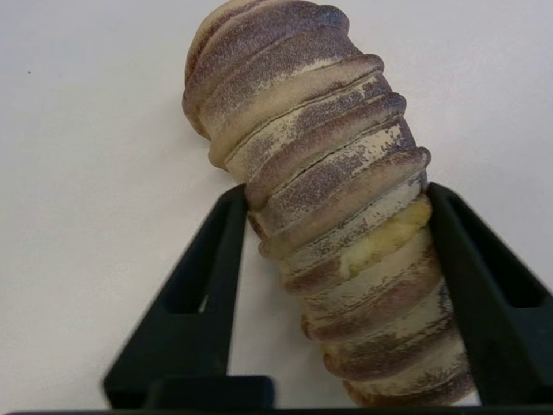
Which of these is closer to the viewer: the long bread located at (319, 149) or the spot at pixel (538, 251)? the long bread located at (319, 149)
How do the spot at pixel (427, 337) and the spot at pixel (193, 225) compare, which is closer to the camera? the spot at pixel (427, 337)
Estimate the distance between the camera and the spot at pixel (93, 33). 0.158 m
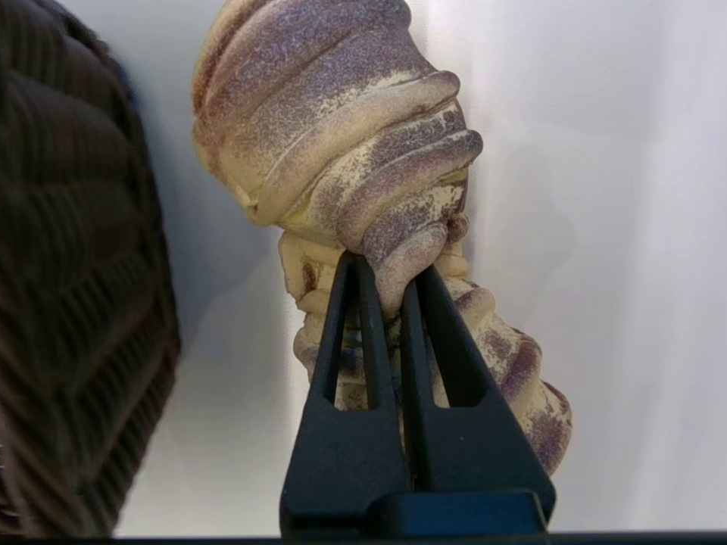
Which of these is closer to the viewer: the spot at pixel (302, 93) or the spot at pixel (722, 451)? the spot at pixel (302, 93)
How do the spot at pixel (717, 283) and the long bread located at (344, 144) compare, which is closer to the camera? the long bread located at (344, 144)
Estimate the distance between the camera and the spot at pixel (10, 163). 0.091 m
